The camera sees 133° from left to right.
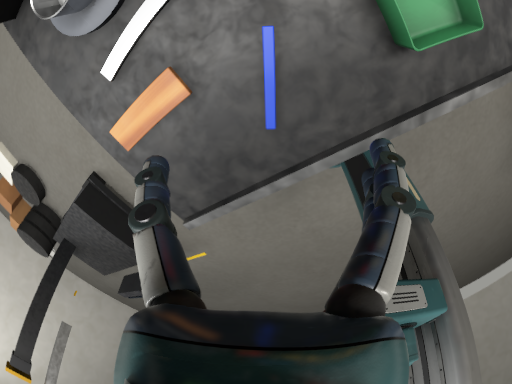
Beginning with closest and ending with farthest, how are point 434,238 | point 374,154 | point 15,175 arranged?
1. point 374,154
2. point 434,238
3. point 15,175

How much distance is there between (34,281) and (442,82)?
6011 millimetres

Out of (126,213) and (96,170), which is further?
(126,213)

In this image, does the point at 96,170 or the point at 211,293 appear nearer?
the point at 96,170

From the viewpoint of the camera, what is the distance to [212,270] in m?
2.558

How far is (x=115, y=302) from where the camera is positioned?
14.223ft

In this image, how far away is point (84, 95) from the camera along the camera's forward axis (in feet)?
0.871

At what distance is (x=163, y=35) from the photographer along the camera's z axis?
217 mm

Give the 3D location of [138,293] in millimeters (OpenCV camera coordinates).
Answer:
(-1071, 925, 1674)

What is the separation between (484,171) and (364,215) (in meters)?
2.485

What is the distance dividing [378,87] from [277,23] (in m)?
0.158

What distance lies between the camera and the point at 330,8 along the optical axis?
0.187 metres

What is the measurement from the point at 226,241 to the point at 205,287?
4.340ft

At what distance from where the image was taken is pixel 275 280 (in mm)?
2646

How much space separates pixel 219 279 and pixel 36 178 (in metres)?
2.641

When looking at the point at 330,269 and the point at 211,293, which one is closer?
the point at 330,269

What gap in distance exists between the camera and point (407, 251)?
17.74 inches

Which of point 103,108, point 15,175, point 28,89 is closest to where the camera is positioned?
point 103,108

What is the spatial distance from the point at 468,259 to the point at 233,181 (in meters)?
4.415

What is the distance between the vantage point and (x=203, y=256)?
2341 millimetres

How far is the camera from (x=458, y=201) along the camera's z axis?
158.7 cm

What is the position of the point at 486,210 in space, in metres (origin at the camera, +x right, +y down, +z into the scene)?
(2.834, 0.227, 1.649)

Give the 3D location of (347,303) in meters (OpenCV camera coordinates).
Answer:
(0.021, 0.026, 0.044)
